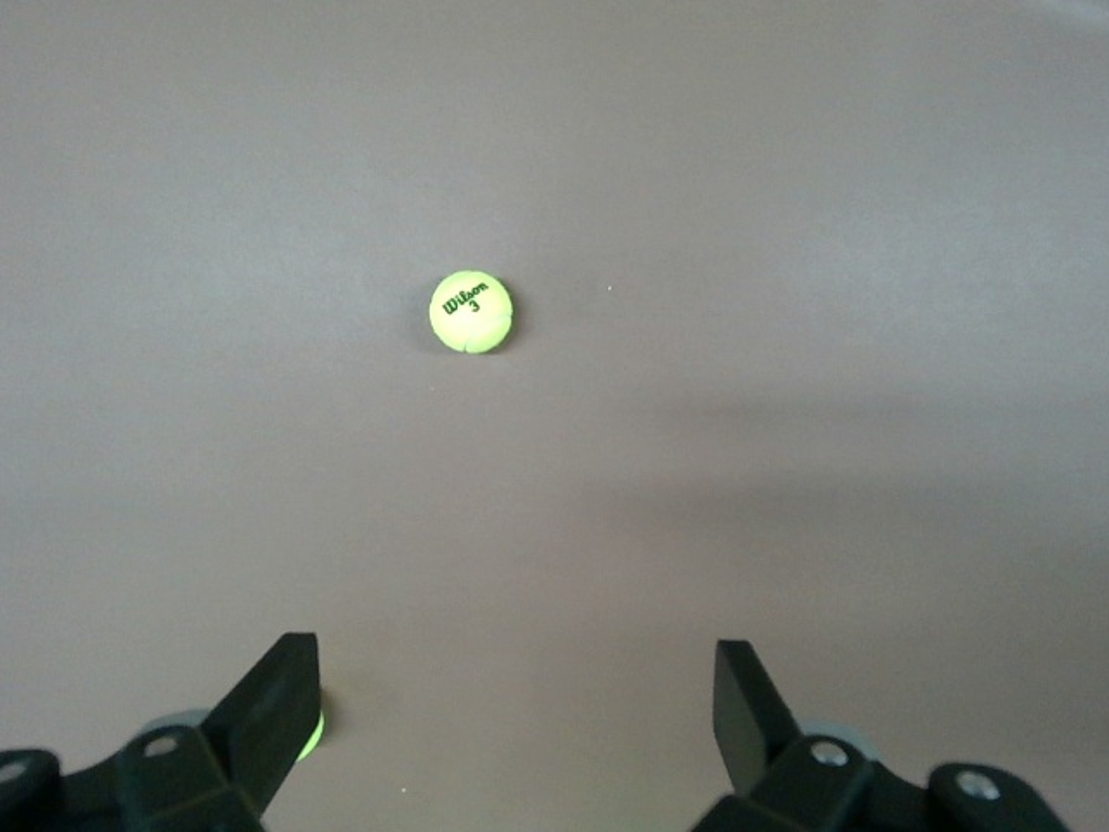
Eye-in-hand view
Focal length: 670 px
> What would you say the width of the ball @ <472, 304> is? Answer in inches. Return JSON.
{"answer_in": 2.6}
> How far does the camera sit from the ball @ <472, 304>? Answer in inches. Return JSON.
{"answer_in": 21.3}
